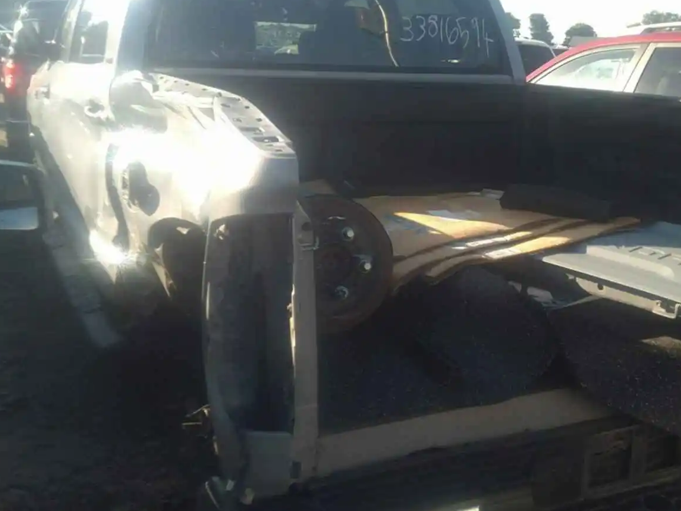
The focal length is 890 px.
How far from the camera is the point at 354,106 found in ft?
11.8

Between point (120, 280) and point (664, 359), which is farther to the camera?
point (120, 280)

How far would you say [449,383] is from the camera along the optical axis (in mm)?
2523

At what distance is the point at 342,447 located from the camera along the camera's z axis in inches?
91.1

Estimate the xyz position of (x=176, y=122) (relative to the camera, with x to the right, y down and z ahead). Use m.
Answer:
(-0.47, -0.38, 2.60)

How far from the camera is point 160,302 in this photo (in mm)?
3076

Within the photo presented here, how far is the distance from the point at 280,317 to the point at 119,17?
2.10 metres

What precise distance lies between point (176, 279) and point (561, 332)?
3.81 feet

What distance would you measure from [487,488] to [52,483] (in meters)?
2.11

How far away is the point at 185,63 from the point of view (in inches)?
147

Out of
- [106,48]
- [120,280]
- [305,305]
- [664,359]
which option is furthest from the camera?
[106,48]

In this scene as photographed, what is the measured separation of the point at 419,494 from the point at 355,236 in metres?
0.76

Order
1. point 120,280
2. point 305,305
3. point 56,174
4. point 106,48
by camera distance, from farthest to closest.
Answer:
point 56,174, point 106,48, point 120,280, point 305,305

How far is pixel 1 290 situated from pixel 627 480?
473 centimetres

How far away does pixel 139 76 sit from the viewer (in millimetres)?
3186

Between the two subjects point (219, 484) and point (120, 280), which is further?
point (120, 280)

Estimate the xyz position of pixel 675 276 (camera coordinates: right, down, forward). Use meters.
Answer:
(0.99, 0.06, 2.57)

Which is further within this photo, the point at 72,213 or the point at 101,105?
the point at 72,213

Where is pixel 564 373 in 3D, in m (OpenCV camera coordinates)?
(0.66, 0.35, 2.61)

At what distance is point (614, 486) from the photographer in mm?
2588

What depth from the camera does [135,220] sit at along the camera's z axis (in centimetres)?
301

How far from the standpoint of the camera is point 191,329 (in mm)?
3161

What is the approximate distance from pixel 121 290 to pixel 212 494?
47.3 inches
